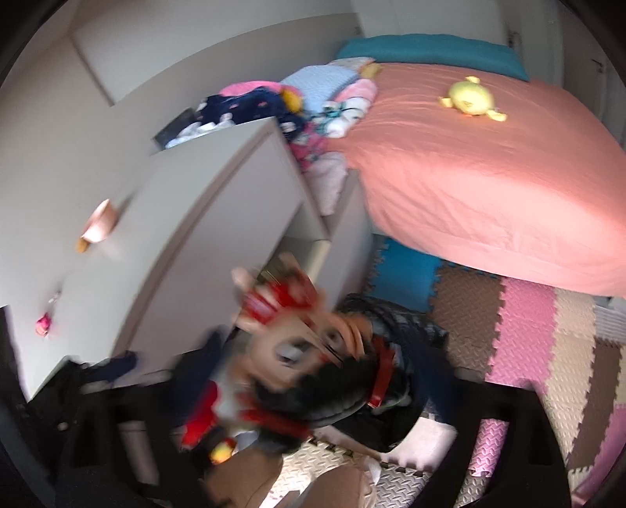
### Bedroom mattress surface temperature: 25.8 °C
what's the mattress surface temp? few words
25.8 °C

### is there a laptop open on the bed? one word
No

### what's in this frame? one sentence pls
A bedroom seen from a gripper camera, with a dark-haired doll-like figure in front of the gripper, a pale cabinet, a bed, a pile of clothes or fabric and a foam tile floor.

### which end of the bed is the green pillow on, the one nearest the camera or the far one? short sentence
It's at the far end, but the pillow is teal-blue rather than green.

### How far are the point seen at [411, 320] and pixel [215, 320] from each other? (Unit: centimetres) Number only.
52.1

